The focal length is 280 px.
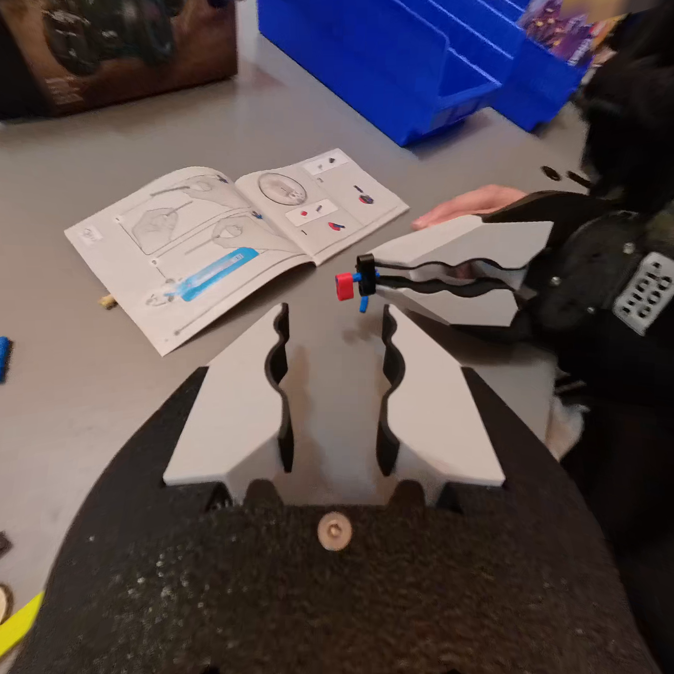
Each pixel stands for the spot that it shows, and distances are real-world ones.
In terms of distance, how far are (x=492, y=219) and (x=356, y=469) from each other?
15.6cm

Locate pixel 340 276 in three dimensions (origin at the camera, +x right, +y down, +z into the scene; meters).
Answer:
(0.002, -0.033, 0.151)

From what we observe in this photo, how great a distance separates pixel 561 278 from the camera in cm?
16.5

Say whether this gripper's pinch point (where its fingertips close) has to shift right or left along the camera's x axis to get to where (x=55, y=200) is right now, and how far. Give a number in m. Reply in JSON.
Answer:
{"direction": "left", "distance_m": 0.191}

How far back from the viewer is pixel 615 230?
15.4 cm

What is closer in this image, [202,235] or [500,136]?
[202,235]

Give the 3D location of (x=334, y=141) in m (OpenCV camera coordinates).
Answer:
(-0.003, -0.217, 0.315)

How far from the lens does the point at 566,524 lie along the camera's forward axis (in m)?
0.055

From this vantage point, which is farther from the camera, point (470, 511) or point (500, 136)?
point (500, 136)

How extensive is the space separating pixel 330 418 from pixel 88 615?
138 millimetres

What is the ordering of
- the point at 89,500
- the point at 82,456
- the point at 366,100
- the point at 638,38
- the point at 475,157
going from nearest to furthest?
the point at 89,500 < the point at 82,456 < the point at 366,100 < the point at 475,157 < the point at 638,38

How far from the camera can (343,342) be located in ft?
0.667

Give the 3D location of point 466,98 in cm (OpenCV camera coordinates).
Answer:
(15.6, -28.6, 33.9)

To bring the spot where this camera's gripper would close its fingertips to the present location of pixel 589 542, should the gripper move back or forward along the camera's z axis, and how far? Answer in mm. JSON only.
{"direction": "back", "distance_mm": 101}

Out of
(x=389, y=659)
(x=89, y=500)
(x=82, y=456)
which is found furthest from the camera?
(x=82, y=456)

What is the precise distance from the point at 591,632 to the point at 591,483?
25.7cm

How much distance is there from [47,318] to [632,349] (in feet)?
1.349

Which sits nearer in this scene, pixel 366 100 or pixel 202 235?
pixel 202 235

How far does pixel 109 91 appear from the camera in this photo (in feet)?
0.772

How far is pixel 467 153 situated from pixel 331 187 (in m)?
0.243

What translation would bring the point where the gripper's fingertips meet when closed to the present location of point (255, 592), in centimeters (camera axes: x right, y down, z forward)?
(-1.2, 5.3, -11.0)

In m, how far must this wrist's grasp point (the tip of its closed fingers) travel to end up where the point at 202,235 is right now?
0.109

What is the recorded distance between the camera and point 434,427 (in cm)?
7.3

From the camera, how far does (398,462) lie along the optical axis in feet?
0.234

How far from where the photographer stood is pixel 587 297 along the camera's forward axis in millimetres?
175

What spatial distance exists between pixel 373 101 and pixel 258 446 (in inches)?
16.19

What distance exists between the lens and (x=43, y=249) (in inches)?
6.89
